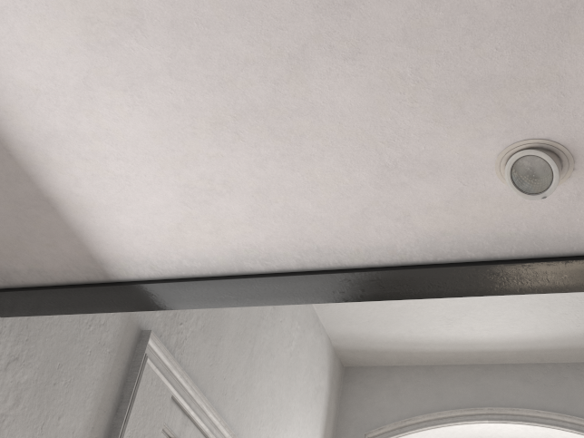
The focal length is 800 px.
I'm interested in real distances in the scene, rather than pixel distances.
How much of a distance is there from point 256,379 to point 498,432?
227 centimetres

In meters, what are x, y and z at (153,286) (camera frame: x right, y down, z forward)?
(-0.43, 0.21, 2.52)

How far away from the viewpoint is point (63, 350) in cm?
317

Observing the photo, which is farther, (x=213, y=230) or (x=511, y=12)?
(x=213, y=230)

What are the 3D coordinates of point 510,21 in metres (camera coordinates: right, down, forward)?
(0.43, -0.39, 1.58)

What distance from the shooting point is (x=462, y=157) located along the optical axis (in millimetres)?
1890

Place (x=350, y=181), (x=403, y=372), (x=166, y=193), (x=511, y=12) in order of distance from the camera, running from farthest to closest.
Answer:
1. (x=403, y=372)
2. (x=166, y=193)
3. (x=350, y=181)
4. (x=511, y=12)

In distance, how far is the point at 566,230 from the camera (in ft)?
6.66

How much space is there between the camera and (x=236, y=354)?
4.72 metres

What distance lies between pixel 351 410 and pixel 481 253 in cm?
460

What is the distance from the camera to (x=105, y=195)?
222 cm

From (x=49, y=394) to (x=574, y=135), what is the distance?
86.1 inches

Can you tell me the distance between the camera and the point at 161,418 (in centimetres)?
385

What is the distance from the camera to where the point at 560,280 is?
2.17 metres

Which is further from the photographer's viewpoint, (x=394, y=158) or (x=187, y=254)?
(x=187, y=254)

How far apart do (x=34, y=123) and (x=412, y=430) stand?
15.9 ft

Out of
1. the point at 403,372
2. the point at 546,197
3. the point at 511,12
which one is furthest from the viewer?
the point at 403,372

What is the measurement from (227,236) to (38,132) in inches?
22.6

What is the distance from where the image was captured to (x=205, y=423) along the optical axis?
4.27 meters

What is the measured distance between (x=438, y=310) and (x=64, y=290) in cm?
381

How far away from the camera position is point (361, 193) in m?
2.05

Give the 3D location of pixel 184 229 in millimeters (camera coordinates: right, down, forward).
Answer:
(-304, 31, 2289)

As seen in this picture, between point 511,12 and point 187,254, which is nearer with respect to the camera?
point 511,12
